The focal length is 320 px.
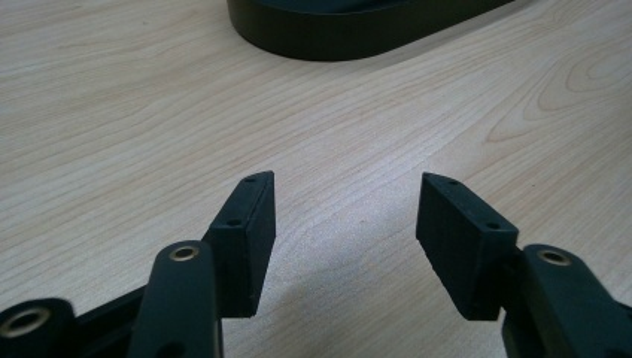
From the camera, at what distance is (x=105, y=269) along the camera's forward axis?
12.7 cm

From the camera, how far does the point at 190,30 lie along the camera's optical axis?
0.770 feet

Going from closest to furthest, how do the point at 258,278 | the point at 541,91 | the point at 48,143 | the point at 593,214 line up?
the point at 258,278, the point at 593,214, the point at 48,143, the point at 541,91

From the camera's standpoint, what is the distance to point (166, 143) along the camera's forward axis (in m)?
0.168

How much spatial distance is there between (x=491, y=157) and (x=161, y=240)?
159mm

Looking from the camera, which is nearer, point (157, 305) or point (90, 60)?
point (157, 305)

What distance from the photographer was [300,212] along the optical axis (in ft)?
0.467

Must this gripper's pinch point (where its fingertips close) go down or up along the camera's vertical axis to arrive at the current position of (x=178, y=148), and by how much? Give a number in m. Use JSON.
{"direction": "up", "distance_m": 0.023}

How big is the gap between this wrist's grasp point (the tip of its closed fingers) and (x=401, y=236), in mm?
38

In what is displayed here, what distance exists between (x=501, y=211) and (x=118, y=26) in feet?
0.920

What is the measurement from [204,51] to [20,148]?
11.8 centimetres

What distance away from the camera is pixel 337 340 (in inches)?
4.39

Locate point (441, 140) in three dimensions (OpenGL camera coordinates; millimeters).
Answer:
(65, 20, -168)

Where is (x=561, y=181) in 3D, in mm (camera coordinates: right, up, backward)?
(116, -1, -152)

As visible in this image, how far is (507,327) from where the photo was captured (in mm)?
68

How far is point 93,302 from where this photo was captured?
119mm

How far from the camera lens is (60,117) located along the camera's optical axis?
18.0cm

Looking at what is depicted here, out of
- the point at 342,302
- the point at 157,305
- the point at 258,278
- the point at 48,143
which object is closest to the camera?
the point at 157,305

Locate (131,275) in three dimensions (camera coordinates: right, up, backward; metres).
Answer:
(-0.072, -0.037, -0.125)

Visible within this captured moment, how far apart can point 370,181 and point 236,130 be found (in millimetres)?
76

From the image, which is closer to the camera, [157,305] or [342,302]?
[157,305]

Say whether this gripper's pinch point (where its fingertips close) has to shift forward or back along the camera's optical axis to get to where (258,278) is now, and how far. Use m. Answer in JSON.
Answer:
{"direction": "back", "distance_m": 0.033}

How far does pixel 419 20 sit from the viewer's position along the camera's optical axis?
0.702 ft

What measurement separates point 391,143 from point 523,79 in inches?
4.14

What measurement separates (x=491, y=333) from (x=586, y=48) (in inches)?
8.57

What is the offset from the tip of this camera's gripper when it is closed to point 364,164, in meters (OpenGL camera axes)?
(0.014, 0.015, -0.045)

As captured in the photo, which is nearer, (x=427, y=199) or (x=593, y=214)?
(x=427, y=199)
